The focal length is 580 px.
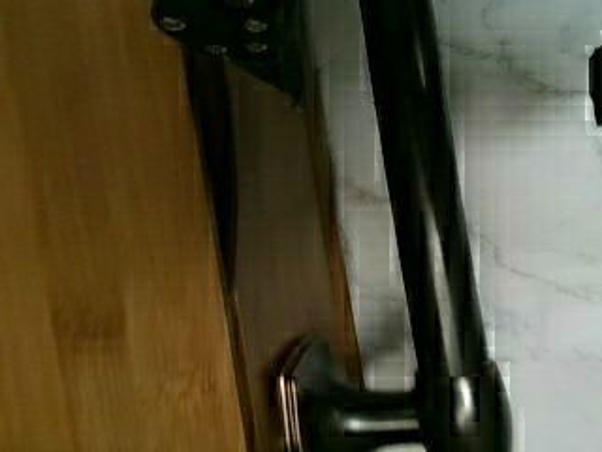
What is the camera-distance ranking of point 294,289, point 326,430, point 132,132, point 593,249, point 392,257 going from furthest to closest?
point 392,257 > point 593,249 > point 294,289 > point 326,430 > point 132,132

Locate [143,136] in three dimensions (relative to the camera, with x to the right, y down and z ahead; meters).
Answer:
(-0.039, -0.022, 0.145)

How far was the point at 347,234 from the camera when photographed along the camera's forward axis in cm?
26.1

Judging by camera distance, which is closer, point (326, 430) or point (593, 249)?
point (326, 430)

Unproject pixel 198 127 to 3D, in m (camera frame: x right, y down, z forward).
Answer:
(-0.025, -0.024, 0.142)

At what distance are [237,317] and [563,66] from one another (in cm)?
17.1

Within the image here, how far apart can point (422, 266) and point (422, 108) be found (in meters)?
0.046

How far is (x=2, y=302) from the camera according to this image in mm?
161

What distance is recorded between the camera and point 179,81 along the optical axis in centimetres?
14.2

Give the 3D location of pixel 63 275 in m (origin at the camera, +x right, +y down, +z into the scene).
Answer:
(-0.061, 0.013, 0.154)

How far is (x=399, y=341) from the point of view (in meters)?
0.256

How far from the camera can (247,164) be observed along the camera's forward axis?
0.171 m

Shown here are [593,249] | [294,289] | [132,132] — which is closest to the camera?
[132,132]

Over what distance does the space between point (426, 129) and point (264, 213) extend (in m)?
0.055

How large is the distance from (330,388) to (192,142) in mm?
89

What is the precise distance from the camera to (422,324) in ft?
0.564

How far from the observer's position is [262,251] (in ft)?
0.571

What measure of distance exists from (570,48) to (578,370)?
0.430 feet

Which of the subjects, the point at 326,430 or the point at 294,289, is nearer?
the point at 326,430

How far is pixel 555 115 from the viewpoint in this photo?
232 millimetres

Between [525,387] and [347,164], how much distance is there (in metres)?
0.122

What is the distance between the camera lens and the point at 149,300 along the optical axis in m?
0.147

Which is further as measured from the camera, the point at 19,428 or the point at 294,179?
the point at 294,179
